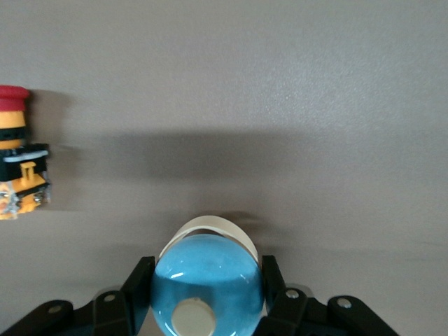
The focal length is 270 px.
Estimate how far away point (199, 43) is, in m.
0.153
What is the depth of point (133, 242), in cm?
18.0
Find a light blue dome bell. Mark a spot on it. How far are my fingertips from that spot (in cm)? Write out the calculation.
Where the fingertips would meet: at (207, 267), depth ≈ 16.4 cm
Light blue dome bell: at (207, 283), depth ≈ 12.4 cm
Forward = object depth − fingertip depth = 12.4 − 16.4 = -4.0 cm
Right of the fingertips ≈ 0.2 cm
Down from the fingertips ≈ -0.7 cm
Distance = √(forward² + right² + down²) = √((-4.0)² + 0.2² + (-0.7)²) = 4.1 cm
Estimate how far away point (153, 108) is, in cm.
16.3
